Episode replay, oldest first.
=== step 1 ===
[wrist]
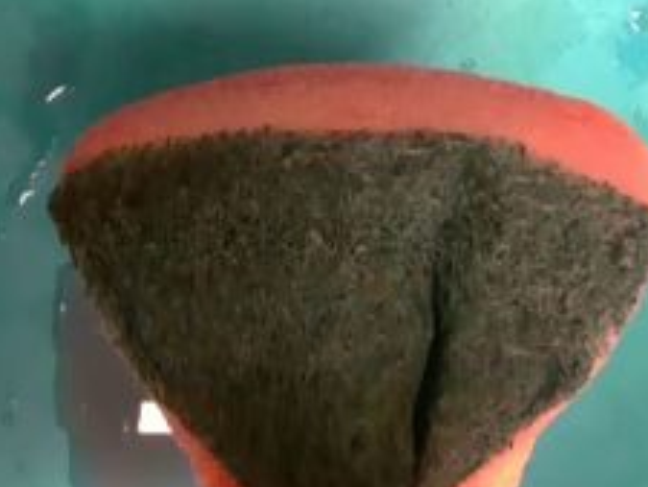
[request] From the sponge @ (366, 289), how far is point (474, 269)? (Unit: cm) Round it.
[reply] 1 centimeter
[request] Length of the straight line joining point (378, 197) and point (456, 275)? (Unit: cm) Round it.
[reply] 1 centimeter
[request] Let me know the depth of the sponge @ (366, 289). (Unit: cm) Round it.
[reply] 8 centimeters
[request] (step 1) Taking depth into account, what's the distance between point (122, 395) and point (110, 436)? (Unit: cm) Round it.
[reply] 1 centimeter
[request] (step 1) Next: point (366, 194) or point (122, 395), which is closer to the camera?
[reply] point (366, 194)
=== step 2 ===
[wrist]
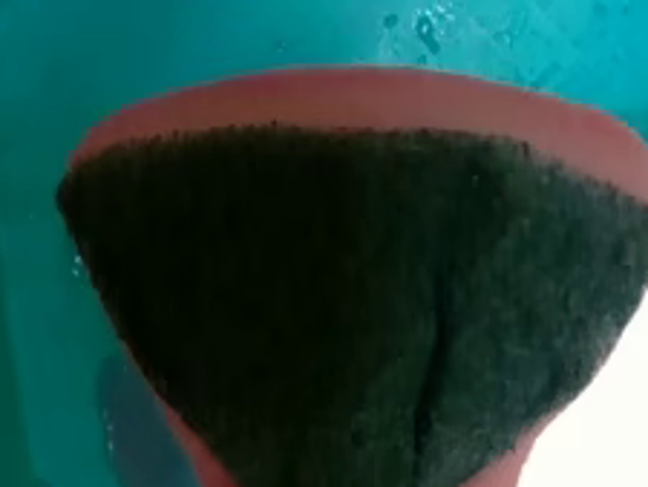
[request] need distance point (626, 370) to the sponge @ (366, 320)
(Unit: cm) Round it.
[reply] 18 centimeters
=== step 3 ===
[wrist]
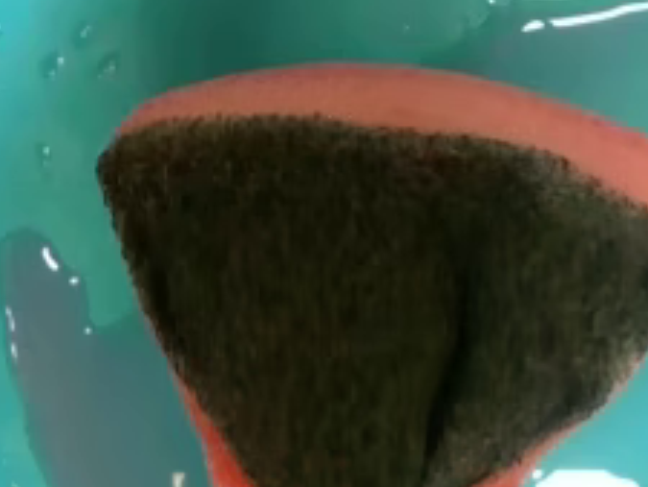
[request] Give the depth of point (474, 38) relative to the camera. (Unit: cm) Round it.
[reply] 16 centimeters
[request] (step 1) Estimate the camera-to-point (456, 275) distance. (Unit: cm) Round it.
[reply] 8 centimeters
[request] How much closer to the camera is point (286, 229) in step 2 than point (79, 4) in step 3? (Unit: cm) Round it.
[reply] 8 centimeters
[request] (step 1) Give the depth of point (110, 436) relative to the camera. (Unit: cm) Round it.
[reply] 17 centimeters
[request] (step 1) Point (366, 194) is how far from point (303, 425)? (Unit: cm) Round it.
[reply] 2 centimeters
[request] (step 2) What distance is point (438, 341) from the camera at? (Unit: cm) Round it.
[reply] 8 centimeters
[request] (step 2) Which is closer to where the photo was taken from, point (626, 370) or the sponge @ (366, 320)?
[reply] the sponge @ (366, 320)
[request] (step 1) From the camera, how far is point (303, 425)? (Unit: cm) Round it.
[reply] 8 centimeters
